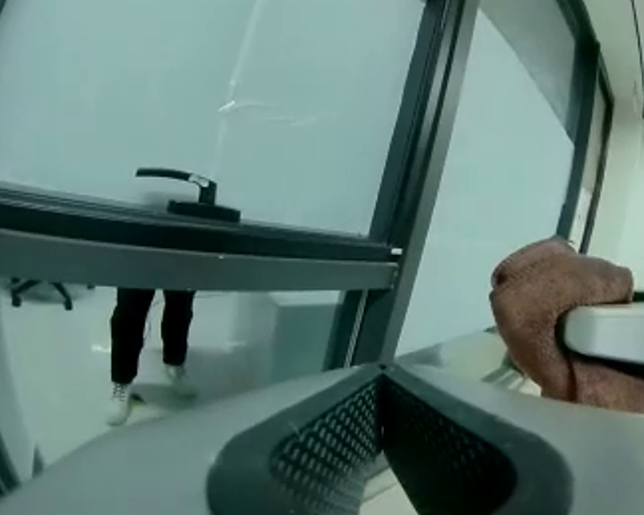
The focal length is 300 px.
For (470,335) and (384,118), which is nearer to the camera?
(384,118)

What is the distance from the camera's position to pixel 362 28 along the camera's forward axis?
55.2 centimetres

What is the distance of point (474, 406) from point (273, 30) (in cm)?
62.3

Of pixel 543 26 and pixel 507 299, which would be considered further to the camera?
pixel 543 26

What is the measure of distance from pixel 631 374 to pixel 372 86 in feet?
2.270

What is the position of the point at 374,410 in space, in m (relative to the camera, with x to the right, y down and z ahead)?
(0.017, 0.055, 0.102)

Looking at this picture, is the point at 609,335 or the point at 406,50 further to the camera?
the point at 406,50

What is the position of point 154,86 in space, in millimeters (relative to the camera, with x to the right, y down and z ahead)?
(-277, -260, 416)

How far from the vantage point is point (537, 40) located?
3.211ft

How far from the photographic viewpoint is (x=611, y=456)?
0.042 m

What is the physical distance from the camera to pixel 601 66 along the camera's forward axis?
1488 millimetres

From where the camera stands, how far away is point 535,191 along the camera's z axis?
1.295 metres

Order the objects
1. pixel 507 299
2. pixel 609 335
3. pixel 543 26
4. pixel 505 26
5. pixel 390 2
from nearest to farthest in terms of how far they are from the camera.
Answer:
pixel 609 335, pixel 507 299, pixel 390 2, pixel 505 26, pixel 543 26

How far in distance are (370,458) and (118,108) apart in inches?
21.24

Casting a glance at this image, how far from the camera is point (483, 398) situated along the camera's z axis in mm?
78

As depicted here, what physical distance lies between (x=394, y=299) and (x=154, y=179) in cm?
57.9

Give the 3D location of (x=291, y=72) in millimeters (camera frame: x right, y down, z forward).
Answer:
(-71, -351, 519)

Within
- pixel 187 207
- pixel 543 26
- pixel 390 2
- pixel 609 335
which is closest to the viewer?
pixel 609 335

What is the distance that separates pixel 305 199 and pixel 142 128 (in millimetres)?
329

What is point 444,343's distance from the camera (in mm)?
1130

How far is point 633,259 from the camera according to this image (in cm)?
216.2

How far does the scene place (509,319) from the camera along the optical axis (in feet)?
0.524

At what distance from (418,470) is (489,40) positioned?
48.43 inches
